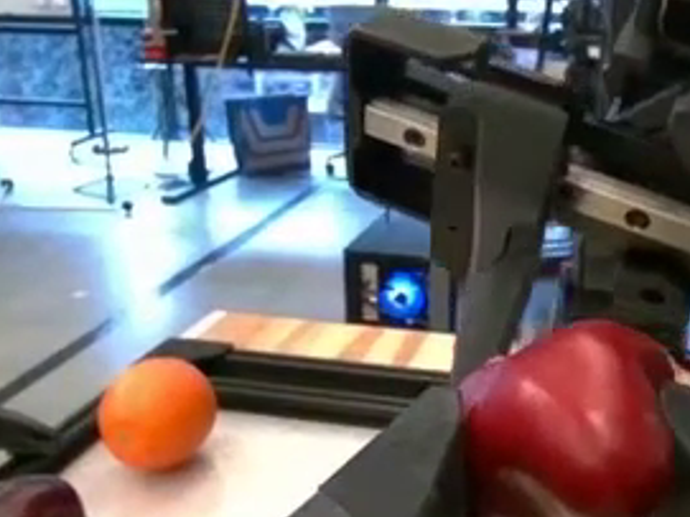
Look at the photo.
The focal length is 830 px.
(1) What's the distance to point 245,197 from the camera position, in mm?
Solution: Point 245,197 sits about 4703 mm away.
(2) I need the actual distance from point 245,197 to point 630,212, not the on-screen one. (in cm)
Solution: Just about 456 cm.
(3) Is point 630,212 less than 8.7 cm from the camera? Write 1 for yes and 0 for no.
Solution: 0
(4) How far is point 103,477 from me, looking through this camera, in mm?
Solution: The depth is 576 mm.
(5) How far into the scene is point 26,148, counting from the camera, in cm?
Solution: 527 cm.
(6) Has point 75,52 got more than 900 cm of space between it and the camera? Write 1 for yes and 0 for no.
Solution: 0
